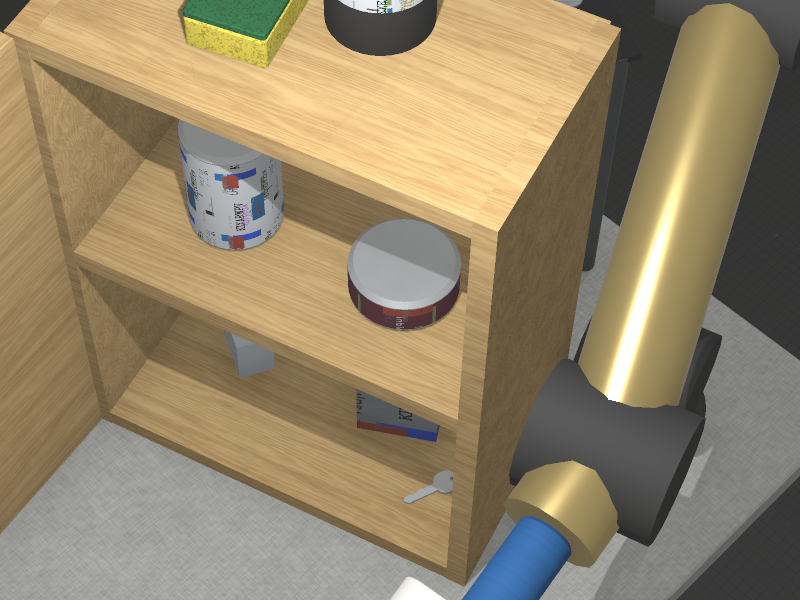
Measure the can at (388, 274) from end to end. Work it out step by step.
Physical size ~ 8.3 cm
Opposite edges: (348, 274), (460, 274)
Size in the image = 460 - 348 = 112 px
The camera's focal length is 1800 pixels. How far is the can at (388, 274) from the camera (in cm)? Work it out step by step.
Distance from the camera = focal length * physical size / size in the image = 1800 * 8.3 / 112 = 133.4 cm
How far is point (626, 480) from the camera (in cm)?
115.0
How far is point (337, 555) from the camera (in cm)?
152.0
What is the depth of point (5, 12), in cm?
287.1
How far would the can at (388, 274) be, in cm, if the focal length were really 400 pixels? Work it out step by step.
Distance from the camera = focal length * physical size / size in the image = 400 * 8.3 / 112 = 29.6 cm
